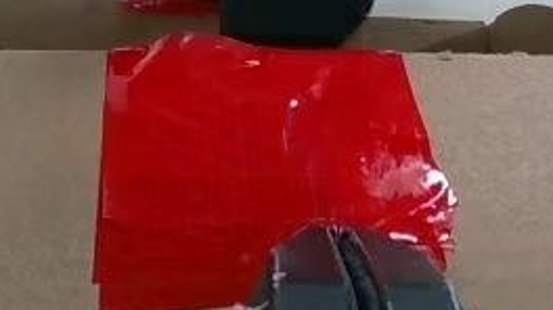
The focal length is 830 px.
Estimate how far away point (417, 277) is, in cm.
7.9
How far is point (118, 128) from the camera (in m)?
0.116
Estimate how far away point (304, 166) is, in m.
0.117
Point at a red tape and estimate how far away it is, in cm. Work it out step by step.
Pixel: (239, 147)
Edge pixels: (101, 181), (428, 144)
Apparent size = √((428 - 101)² + (181 - 144)²) = 329 px
Real size ≈ 4.7 cm
Distance from the camera = focal length · real size / apparent size = 830 · 4.7 / 329 = 11.9 cm
